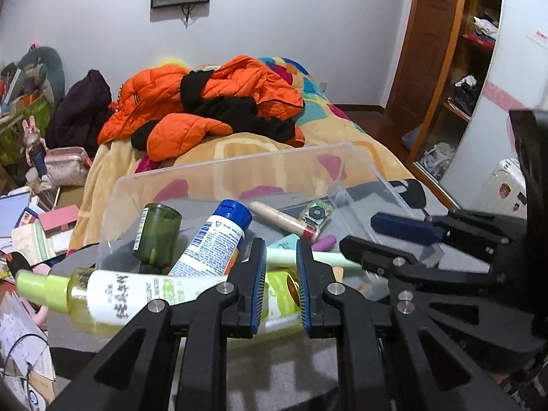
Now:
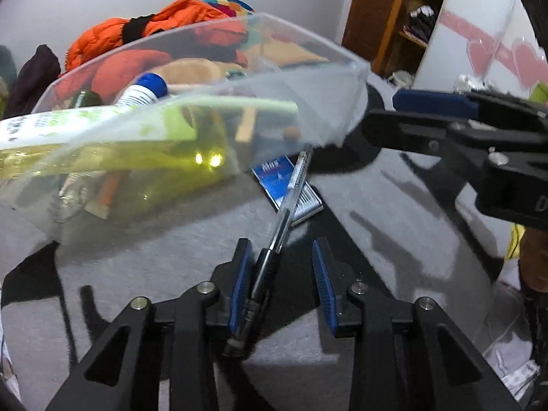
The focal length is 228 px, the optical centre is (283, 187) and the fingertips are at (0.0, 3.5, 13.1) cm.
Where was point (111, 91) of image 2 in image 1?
[183, 192]
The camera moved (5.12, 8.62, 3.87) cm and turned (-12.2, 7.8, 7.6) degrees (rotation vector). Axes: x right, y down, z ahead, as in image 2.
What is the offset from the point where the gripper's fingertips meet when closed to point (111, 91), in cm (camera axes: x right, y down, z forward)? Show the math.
Same point in image 1: (183, 192)
Lens distortion: too large to triangulate
Estimated depth ≈ 17.2 cm
Right of the camera ≈ -18.1 cm
Down from the camera ≈ -10.1 cm
Offset = (right, down, depth) - fingertips = (-18.1, -10.1, 17.2) - (0.0, 3.5, 13.1) = (-18.1, -13.6, 4.1) cm
Between the fingers? no
